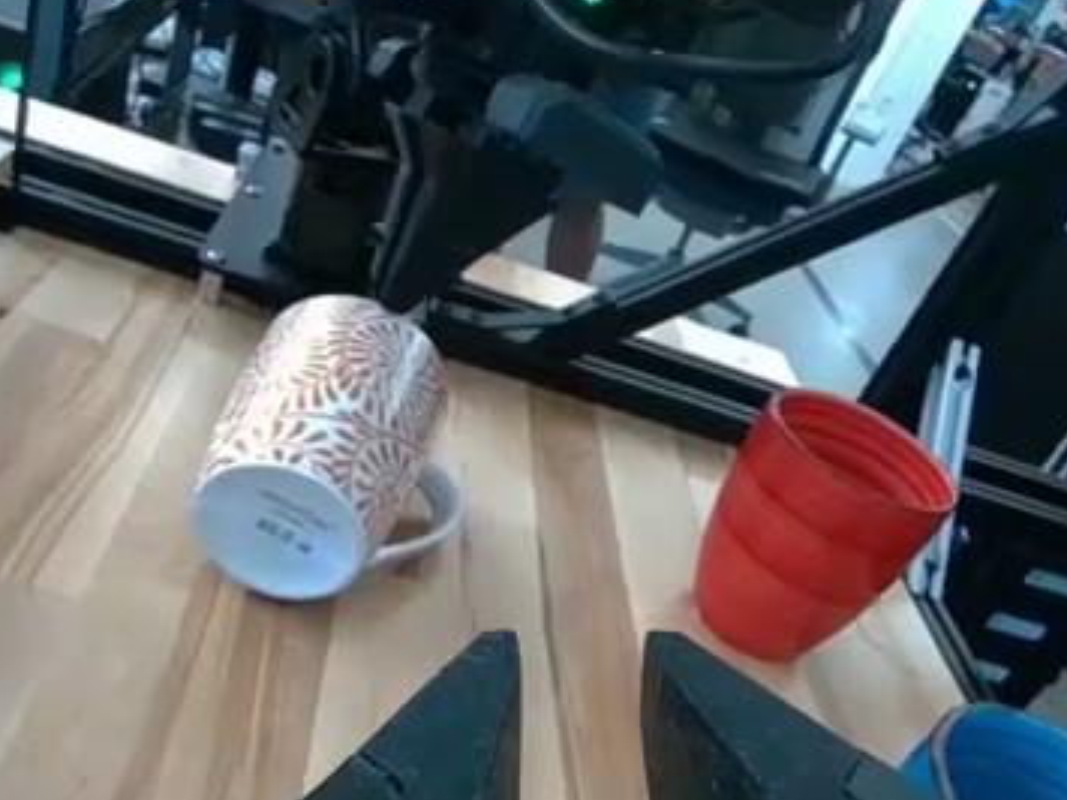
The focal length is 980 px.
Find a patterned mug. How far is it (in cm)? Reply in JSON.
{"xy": [320, 467], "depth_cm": 33.1}
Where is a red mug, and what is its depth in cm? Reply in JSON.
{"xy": [840, 494], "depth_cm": 38.6}
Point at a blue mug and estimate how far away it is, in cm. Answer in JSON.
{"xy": [999, 765], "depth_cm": 29.9}
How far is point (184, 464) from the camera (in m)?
0.42
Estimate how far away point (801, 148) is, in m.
2.94
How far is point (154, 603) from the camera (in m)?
0.35
